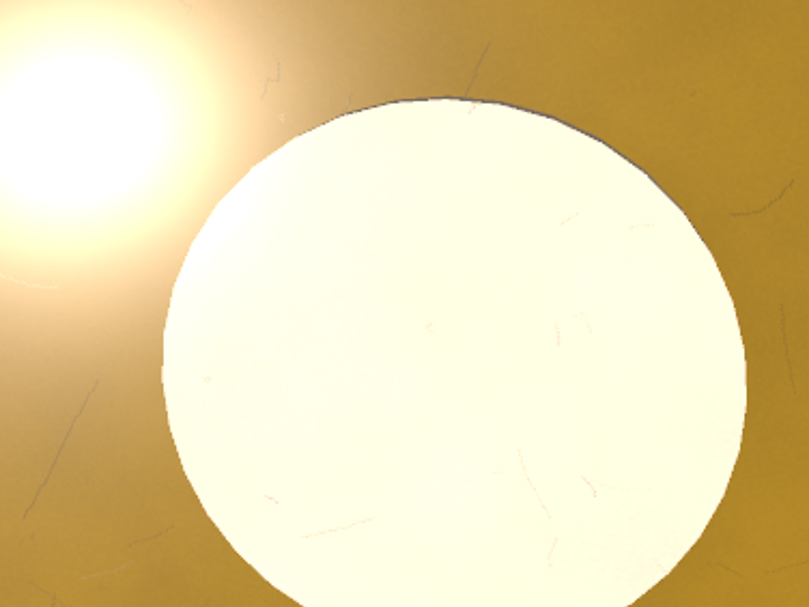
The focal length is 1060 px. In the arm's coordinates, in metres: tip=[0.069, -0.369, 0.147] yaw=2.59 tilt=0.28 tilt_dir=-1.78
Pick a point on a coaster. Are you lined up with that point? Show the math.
Coaster: at (455, 375)
Going straight down, the gripper lands at: (437, 271)
Offset right in the picture ≈ 0.003 m
Offset up in the picture ≈ -0.019 m
Picture right, in the arm's axes = (cos(yaw), sin(yaw)) = (cos(2.59), sin(2.59)) = (-0.852, 0.524)
Picture up, in the arm's axes = (-sin(yaw), cos(yaw)) = (-0.524, -0.852)
Move = offset right × picture right + offset up × picture up = 0.003 × (-0.852, 0.524) + (-0.019) × (-0.524, -0.852) = (0.007, 0.018) m
Target = tip + move = (0.069, -0.369) + (0.007, 0.018) = (0.076, -0.351) m
Length of the move = √(0.007² + 0.018²) = 0.019 m
Lined up (within 0.02 m)? 0.019 < 0.02, so yes
